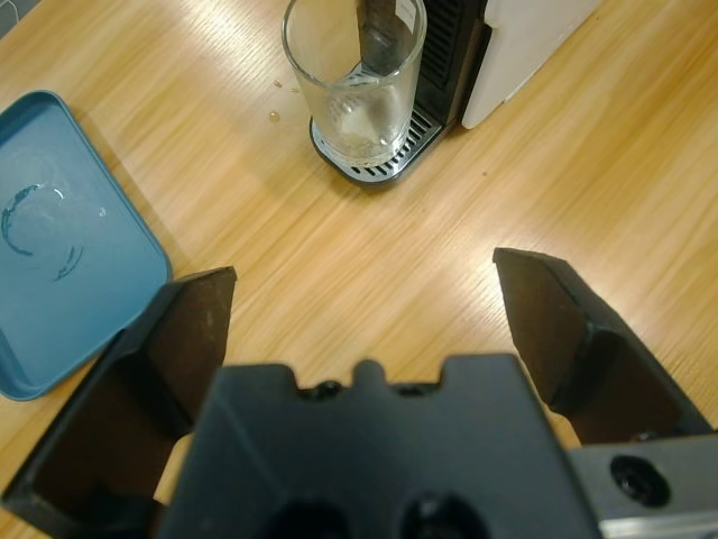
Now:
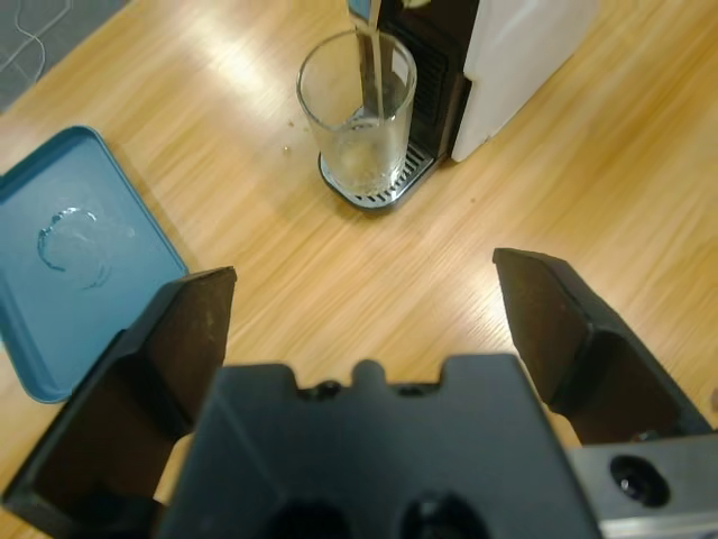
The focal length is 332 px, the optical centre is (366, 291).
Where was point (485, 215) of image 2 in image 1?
[497, 191]
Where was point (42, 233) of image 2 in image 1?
[6, 212]
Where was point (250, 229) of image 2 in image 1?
[235, 207]
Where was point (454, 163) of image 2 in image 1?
[464, 131]
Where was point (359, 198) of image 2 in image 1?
[357, 170]
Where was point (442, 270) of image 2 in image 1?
[449, 253]
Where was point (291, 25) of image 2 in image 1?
out of view
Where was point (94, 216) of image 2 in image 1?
[61, 193]
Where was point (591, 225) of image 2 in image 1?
[614, 203]
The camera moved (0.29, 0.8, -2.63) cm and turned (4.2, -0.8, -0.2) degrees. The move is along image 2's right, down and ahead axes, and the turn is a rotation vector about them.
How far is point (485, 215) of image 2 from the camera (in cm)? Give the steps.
Match in image 1: (497, 191)
Lens distortion: small
Without the rotation = (497, 191) rotated by (-4.2, 0.8, 0.2) degrees = (500, 217)
Parallax in x = 500 - 485 = 15 px
Pixels from centre = 500 - 366 = 134 px
Depth = (focal length * move right - pixels from centre * move ahead) / parallax = (332 * 0.29 - 134 * (-2.63)) / 15 = (96.28 - (-352.42)) / 15 = 448.7 / 15 = 29.9 cm
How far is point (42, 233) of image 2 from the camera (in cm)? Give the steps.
Match in image 1: (6, 212)
Lens distortion: too large to triangulate
Estimated depth ~ 31.4 cm
